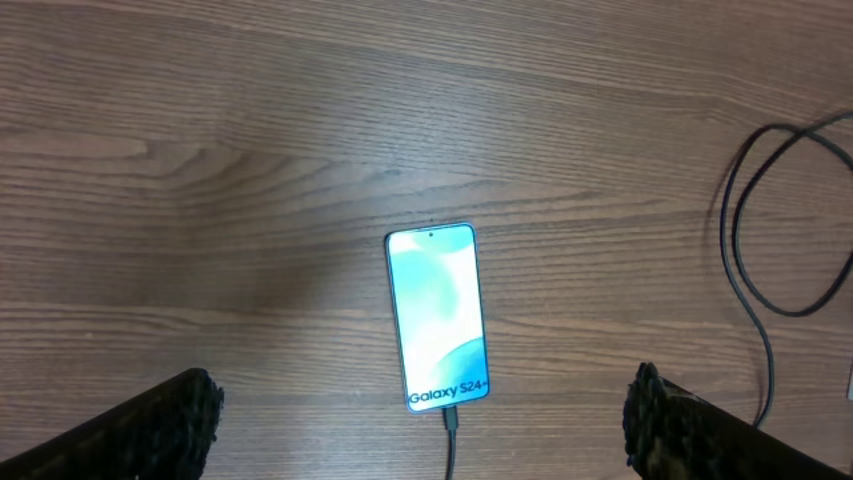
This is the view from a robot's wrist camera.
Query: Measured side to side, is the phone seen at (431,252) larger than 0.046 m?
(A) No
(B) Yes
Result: (B)
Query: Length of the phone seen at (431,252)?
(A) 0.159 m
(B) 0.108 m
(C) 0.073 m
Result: (A)
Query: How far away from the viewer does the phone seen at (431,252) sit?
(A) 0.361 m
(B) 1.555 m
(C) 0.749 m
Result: (A)
